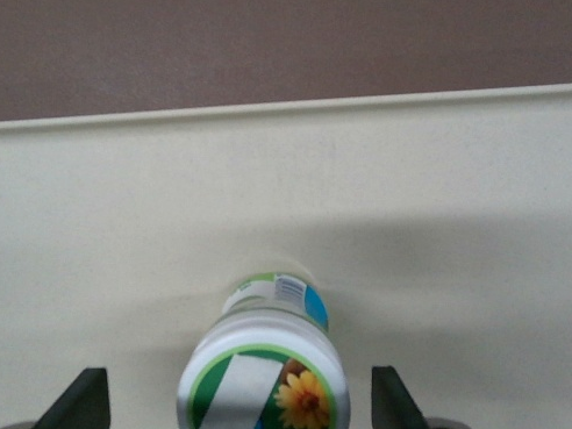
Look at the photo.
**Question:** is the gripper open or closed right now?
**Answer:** Open

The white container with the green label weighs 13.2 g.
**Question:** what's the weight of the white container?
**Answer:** 13.2 g

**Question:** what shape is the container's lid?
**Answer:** The lid is round.

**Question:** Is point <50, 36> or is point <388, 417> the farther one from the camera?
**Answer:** point <50, 36>

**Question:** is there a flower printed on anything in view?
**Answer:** Yes, there's a yellow-orange flower on the lid of the white container.

